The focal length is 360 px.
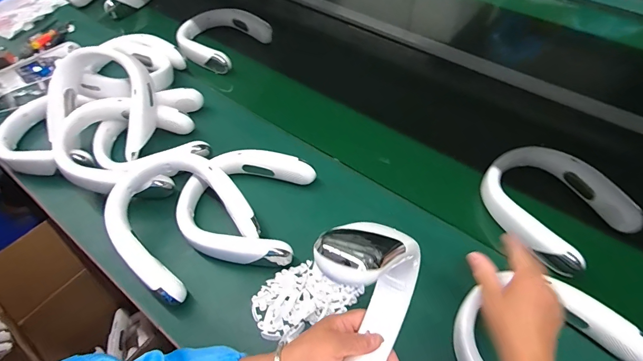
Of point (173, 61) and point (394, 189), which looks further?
point (173, 61)

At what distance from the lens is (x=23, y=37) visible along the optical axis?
872 millimetres

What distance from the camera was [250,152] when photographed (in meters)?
0.63

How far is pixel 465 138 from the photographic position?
72.09 inches

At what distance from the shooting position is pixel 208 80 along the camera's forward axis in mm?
863

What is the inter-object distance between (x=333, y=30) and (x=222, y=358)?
170.8cm

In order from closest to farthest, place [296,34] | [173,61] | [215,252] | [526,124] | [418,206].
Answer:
[215,252] → [418,206] → [173,61] → [526,124] → [296,34]

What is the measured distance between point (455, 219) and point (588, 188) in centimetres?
23.8

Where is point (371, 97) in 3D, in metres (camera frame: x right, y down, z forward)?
(0.281, -0.464, 2.006)

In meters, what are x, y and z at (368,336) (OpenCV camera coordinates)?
(0.052, 0.174, 0.400)

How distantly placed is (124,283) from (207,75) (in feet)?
1.71

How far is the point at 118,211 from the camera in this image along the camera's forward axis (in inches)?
20.36

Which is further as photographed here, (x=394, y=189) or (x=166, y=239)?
(x=394, y=189)

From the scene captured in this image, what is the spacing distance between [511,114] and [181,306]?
1656mm

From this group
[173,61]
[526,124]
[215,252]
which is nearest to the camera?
[215,252]

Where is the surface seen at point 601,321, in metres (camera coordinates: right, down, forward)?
(0.364, 0.184, 0.468)

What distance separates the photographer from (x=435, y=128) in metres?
1.92

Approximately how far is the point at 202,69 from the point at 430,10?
140.7cm

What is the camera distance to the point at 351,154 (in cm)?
69.9

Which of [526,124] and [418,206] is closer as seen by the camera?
[418,206]

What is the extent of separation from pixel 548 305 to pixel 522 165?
40.1 centimetres

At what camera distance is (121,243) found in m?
0.49

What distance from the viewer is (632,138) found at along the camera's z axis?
4.177ft
